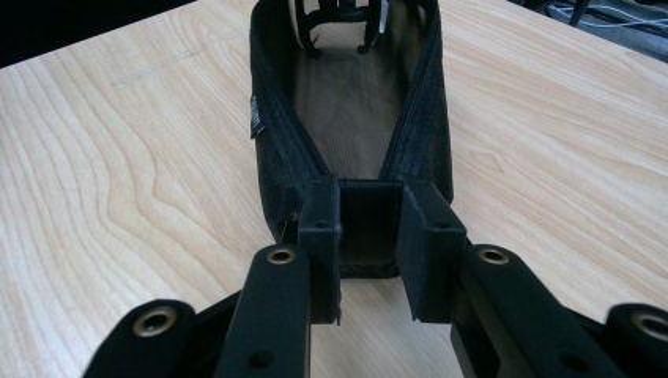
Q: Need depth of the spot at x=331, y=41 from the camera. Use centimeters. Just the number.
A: 26.4
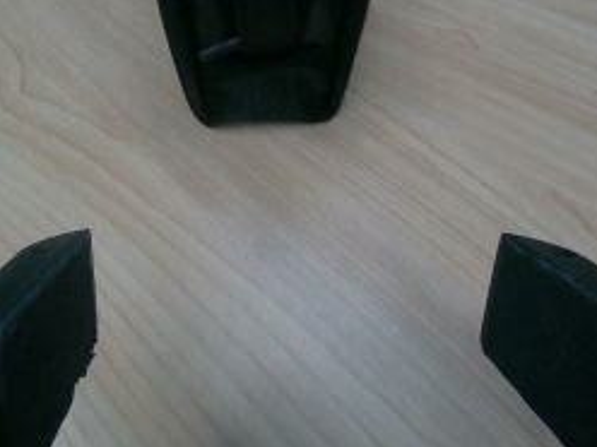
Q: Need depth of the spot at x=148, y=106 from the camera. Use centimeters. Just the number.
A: 21.5
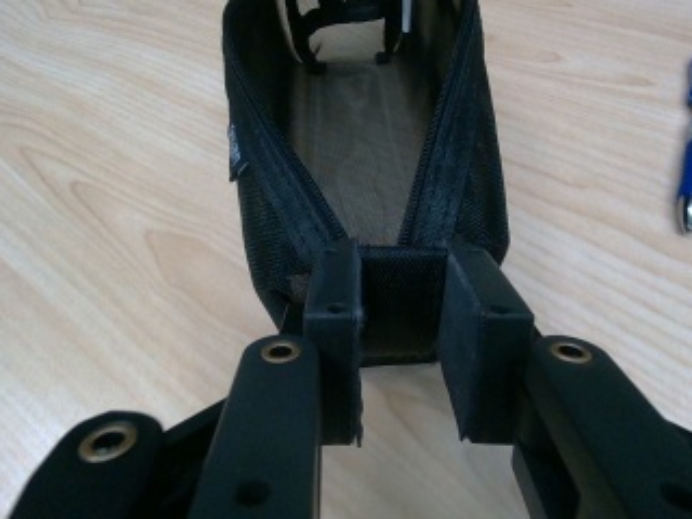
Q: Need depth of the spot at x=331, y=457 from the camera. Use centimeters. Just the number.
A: 14.8
